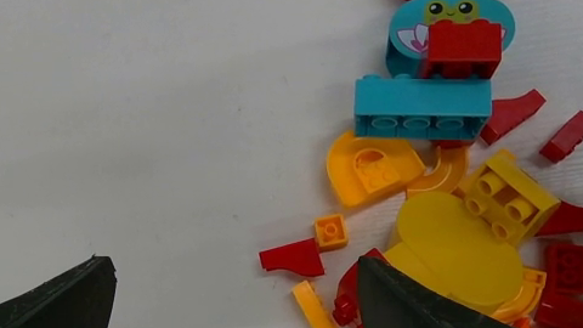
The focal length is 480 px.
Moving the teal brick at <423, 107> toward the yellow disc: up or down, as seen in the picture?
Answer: Down
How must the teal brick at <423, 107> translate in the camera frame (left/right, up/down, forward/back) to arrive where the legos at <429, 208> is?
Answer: Right: 0.004 m / down: 0.048 m / forward: 0.002 m
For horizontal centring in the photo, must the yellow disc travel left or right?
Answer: Left
